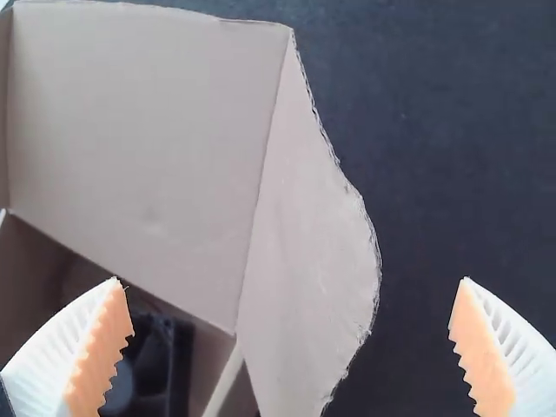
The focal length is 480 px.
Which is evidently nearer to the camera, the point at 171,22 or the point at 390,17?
the point at 171,22

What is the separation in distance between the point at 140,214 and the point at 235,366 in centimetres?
7.9

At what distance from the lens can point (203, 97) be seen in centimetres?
17.6

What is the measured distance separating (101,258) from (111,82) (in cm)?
9.0

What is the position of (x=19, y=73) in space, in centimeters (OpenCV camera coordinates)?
(-14.2, -7.8, 20.7)

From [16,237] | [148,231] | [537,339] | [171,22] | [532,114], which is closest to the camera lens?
[537,339]

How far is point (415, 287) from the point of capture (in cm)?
29.4

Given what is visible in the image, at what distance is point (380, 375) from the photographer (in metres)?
0.277

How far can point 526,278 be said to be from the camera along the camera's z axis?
0.282 metres

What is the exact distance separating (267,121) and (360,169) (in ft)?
0.559

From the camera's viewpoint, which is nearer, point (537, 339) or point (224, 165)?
point (537, 339)

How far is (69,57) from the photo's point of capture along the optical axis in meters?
0.192

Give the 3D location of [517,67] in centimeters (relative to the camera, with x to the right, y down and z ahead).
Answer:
(19.8, -12.9, 34.2)

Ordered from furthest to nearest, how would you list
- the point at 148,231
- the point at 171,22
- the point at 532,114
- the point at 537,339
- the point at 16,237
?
the point at 532,114, the point at 16,237, the point at 148,231, the point at 171,22, the point at 537,339

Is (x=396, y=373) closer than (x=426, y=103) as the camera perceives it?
Yes

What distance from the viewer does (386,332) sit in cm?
28.7

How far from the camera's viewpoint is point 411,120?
0.338 meters

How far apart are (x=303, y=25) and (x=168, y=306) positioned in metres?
0.259

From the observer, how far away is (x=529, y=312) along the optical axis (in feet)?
0.896

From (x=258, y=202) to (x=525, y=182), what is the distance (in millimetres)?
222

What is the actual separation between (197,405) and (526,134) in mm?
307

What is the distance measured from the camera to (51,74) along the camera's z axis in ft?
0.654

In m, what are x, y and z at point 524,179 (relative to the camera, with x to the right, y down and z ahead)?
(0.174, -0.029, 0.307)
